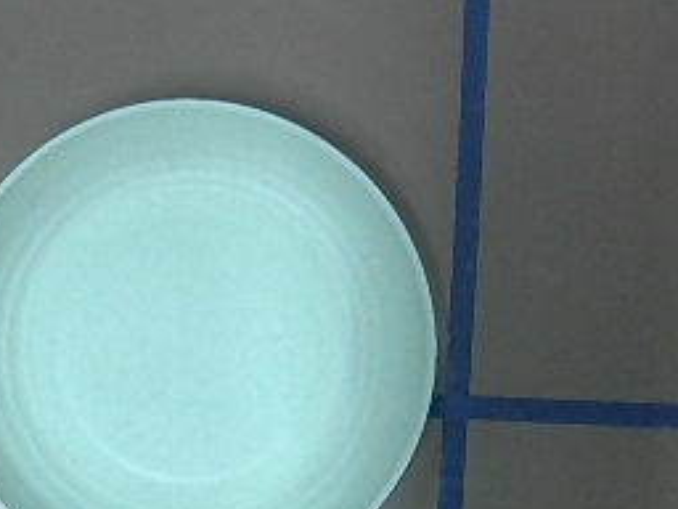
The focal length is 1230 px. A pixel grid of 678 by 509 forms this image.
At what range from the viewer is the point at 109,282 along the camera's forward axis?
0.510 m

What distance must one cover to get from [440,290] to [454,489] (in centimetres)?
8.3

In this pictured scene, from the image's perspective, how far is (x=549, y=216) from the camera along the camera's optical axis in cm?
52.0

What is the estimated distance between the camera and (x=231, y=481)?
19.92 inches

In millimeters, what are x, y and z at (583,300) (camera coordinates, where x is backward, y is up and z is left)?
(-518, -20, -99)

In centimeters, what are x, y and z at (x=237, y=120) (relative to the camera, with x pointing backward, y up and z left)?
(-49.7, 5.3, 4.1)

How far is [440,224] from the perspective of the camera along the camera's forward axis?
51.9 cm

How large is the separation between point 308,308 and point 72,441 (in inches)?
4.49

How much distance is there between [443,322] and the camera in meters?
0.516

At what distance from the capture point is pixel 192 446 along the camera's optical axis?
50.7cm

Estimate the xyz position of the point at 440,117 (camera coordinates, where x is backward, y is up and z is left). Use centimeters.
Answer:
(-52.1, 5.5, -4.1)

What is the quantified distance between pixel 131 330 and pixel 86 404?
0.037 meters

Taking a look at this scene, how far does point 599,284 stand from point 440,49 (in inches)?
4.57

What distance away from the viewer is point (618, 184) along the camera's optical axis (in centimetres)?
52.1

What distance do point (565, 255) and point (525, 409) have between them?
6.5 cm

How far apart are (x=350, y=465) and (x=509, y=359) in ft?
0.259

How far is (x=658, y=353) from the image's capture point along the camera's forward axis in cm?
51.8

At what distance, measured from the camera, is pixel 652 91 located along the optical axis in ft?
1.719
